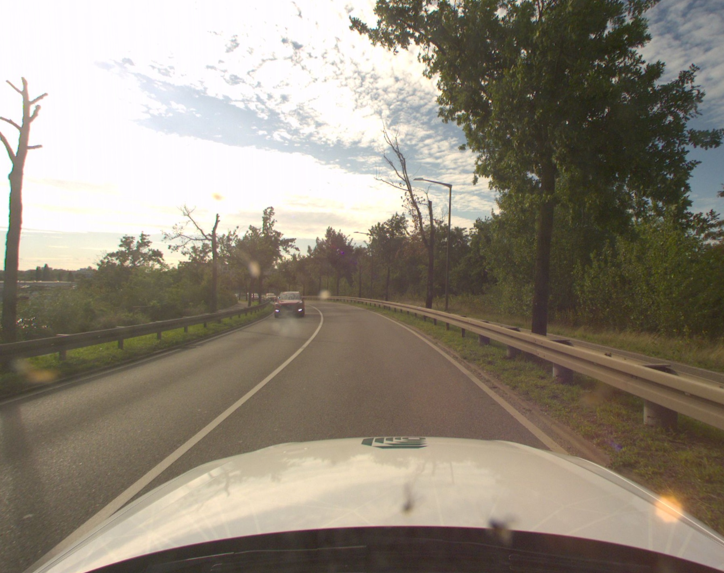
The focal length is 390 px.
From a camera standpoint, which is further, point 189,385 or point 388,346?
point 388,346

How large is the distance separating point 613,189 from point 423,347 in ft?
19.0

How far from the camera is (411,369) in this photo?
7531 millimetres

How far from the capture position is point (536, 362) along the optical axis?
23.9ft

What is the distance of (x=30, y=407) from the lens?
598 centimetres

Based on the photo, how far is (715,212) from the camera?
201 inches

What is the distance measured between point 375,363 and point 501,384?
3.06 m

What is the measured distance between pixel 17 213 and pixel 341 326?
11887mm

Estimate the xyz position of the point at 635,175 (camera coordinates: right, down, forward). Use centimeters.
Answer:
(457, -182, 625)

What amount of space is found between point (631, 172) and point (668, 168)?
60 centimetres

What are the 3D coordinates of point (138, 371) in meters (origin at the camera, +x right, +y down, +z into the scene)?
(-4.68, 1.77, 8.61)

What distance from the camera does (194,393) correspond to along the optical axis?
634cm

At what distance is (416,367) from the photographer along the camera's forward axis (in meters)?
7.87

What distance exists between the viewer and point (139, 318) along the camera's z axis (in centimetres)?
1853

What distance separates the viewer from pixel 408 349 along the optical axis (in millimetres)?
10279

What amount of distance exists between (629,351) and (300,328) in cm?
1293

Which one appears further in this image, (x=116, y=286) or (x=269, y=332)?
(x=116, y=286)

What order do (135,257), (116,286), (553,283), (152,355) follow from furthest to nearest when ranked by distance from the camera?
(135,257) > (116,286) > (553,283) > (152,355)

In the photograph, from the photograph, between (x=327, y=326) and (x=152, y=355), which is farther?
(x=327, y=326)

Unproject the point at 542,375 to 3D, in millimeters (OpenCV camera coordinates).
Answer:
(2869, 1391, 5993)

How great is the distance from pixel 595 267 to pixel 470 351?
11821mm

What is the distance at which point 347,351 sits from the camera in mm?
10328

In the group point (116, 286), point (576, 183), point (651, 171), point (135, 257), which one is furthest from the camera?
point (135, 257)
